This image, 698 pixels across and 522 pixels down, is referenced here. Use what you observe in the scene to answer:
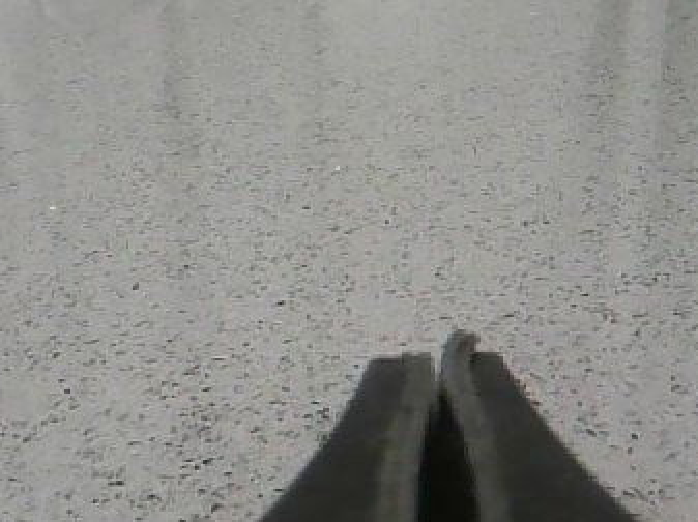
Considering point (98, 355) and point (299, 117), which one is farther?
point (299, 117)

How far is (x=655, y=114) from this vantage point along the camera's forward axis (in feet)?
1.36

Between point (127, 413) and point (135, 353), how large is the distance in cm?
2.8

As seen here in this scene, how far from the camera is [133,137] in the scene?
0.44m

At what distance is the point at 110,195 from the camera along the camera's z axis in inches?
15.13

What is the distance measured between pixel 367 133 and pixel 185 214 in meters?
0.09

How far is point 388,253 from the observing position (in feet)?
1.07

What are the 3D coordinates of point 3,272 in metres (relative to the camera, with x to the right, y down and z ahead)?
(-0.110, 0.003, 0.338)

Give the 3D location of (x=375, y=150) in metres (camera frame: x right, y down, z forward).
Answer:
(0.011, -0.044, 0.405)

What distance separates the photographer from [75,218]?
370 mm

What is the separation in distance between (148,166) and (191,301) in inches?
4.48

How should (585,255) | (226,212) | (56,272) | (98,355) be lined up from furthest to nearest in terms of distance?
(226,212) → (56,272) → (585,255) → (98,355)

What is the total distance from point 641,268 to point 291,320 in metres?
0.11

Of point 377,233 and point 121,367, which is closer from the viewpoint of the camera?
point 121,367

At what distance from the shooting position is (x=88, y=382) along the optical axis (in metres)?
0.28

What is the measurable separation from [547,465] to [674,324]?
0.20 metres

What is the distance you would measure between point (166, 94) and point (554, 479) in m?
0.42

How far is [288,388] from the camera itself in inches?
10.50

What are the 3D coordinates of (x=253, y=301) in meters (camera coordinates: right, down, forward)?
(-0.028, 0.012, 0.307)

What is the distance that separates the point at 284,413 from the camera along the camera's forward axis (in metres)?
0.26

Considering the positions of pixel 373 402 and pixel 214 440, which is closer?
pixel 373 402

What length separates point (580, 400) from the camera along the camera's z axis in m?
0.25

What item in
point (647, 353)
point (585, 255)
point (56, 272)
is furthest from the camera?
point (56, 272)
